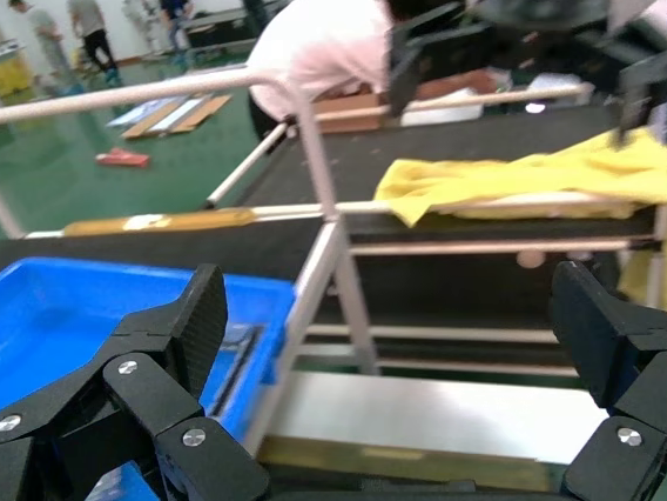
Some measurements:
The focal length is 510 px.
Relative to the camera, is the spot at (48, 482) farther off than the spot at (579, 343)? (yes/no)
No
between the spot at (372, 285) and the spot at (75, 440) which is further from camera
The spot at (372, 285)
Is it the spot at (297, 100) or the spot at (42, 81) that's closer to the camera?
The spot at (297, 100)
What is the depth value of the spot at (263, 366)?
18.7 inches
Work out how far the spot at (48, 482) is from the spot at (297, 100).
25.5 inches
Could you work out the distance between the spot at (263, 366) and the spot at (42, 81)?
260.1 inches
